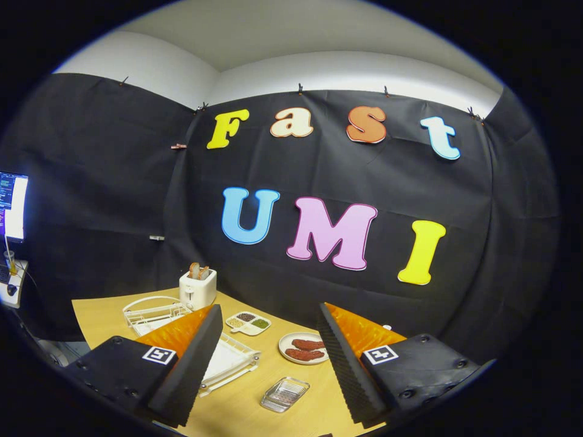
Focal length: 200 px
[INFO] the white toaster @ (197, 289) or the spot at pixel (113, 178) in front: The white toaster @ (197, 289).
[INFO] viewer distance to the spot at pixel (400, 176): 0.75 m.
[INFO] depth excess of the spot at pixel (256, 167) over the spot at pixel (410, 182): 0.23 m.
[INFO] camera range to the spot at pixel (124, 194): 0.87 m.
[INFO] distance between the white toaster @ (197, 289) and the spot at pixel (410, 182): 1.00 m.
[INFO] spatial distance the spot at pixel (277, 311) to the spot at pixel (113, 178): 1.26 m.
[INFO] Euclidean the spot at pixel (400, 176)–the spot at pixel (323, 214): 0.39 m.
